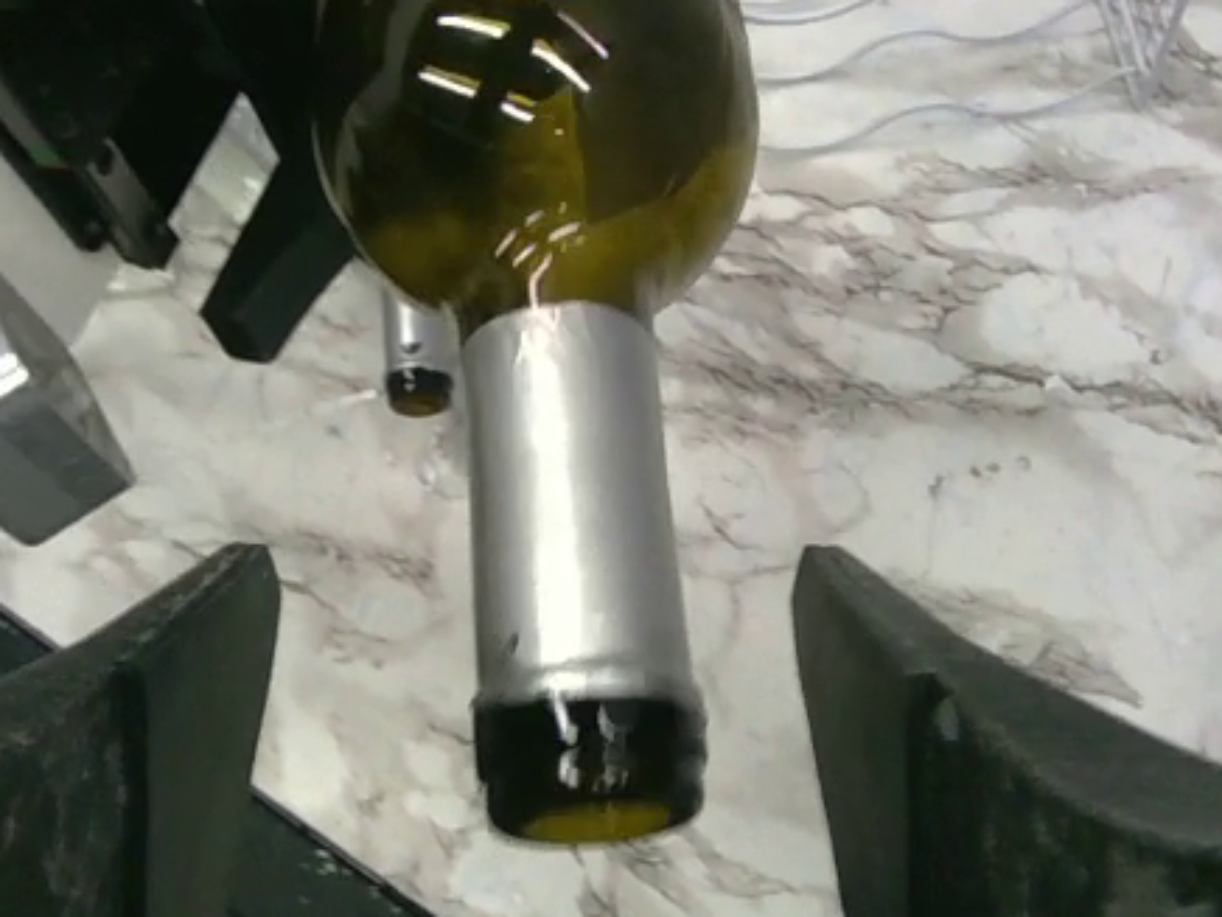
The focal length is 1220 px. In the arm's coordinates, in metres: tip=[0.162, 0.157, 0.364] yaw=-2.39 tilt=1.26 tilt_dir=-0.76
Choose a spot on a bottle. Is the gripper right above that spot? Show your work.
Bottle: pixel (531, 71)
Where the gripper would land: (545, 575)
Offset right in the image ≈ 0.000 m
Offset up in the image ≈ 0.073 m
Image right, in the arm's axes = (cos(yaw), sin(yaw)) = (cos(-2.39), sin(-2.39)) = (-0.731, -0.683)
Image up, in the arm's axes = (-sin(yaw), cos(yaw)) = (0.683, -0.731)
Move = offset right × image right + offset up × image up = 0.000 × (-0.731, -0.683) + 0.073 × (0.683, -0.731) = (0.050, -0.053) m
Goal = tip + move = (0.162, 0.157) + (0.050, -0.053) = (0.212, 0.104) m
Distance to move = √(0.050² + (-0.053)²) = 0.073 m
Lined up (within 0.02 m)? 0.073 ≥ 0.02, so no
